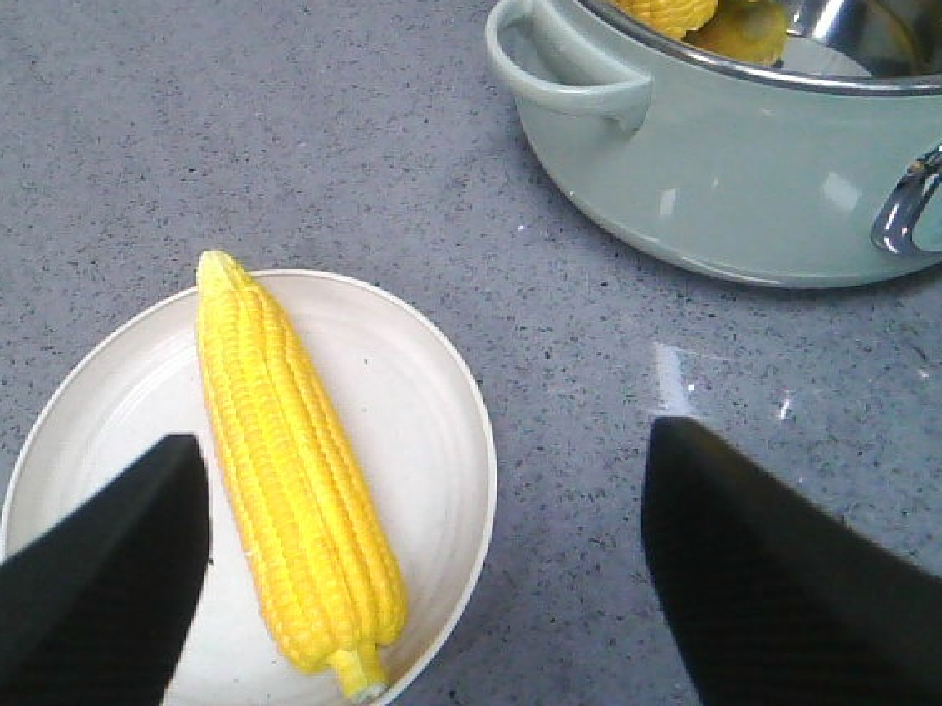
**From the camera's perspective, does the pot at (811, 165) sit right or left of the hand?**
right

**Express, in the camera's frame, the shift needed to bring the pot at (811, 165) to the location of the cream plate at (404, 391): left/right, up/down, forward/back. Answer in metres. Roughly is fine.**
left: 0.15, down: 0.09, forward: 0.07

